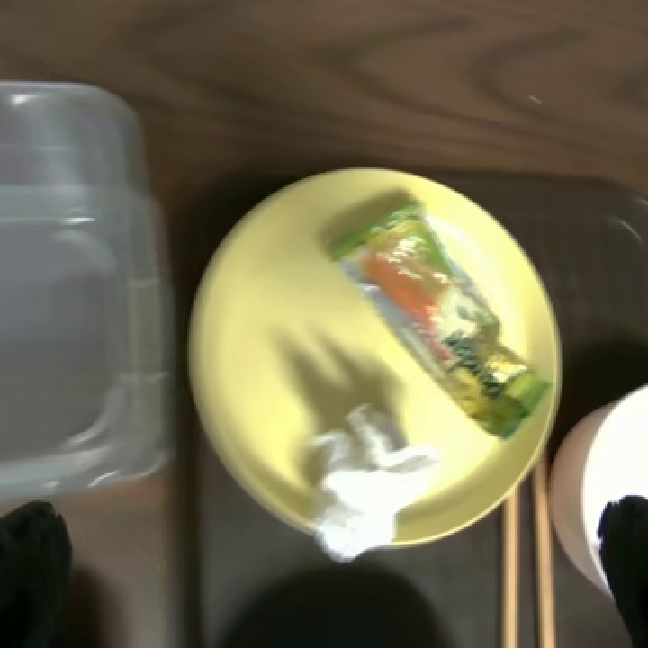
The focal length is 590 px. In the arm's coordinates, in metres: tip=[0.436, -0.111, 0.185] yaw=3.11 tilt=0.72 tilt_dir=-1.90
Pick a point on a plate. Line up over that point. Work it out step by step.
Plate: at (299, 357)
Going straight down, the gripper lands at: (227, 483)
Error right in the image ≈ 0.032 m
Error up in the image ≈ 0.061 m
Image right, in the arm's axes = (cos(yaw), sin(yaw)) = (cos(3.11), sin(3.11)) = (-1.000, 0.032)
Image up, in the arm's axes = (-sin(yaw), cos(yaw)) = (-0.032, -1.000)
Move = error right · image right + error up · image up = 0.032 · (-1.000, 0.032) + 0.061 · (-0.032, -1.000) = (-0.034, -0.060) m
Target = tip + move = (0.436, -0.111) + (-0.034, -0.060) = (0.402, -0.171) m
Length of the move = √((-0.034)² + (-0.060)²) = 0.069 m
Lined up to begin with (within 0.02 m)? 0.069 ≥ 0.02, so no
